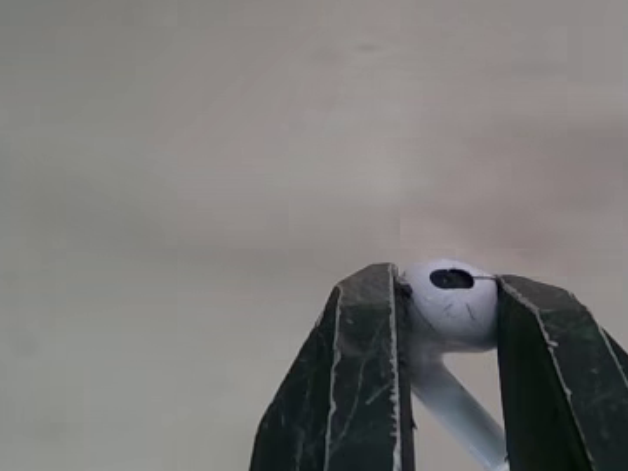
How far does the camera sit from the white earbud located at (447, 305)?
About 0.093 m
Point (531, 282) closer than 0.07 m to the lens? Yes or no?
No
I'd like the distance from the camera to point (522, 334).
About 0.081 m
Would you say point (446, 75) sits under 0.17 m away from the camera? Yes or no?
Yes
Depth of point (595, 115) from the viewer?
About 0.102 m
